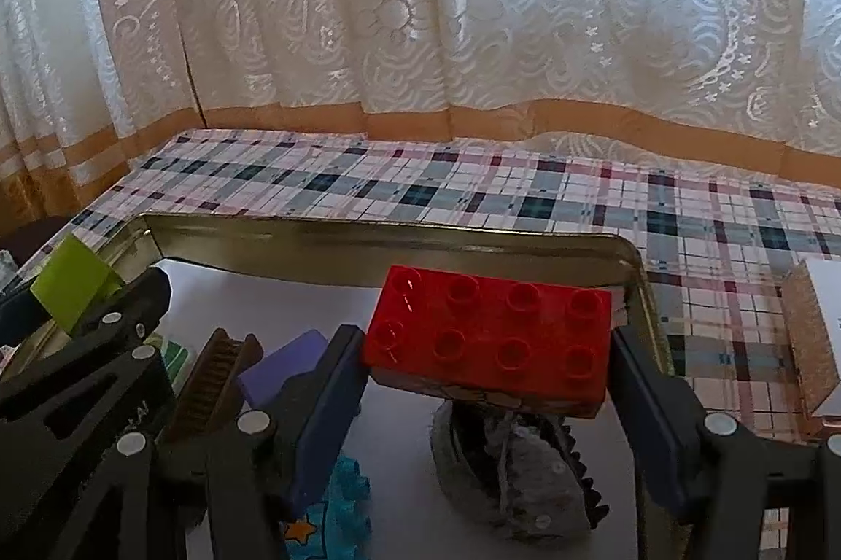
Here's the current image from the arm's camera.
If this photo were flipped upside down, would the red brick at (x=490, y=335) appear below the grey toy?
Yes.

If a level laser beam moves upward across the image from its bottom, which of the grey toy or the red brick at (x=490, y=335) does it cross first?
The grey toy.

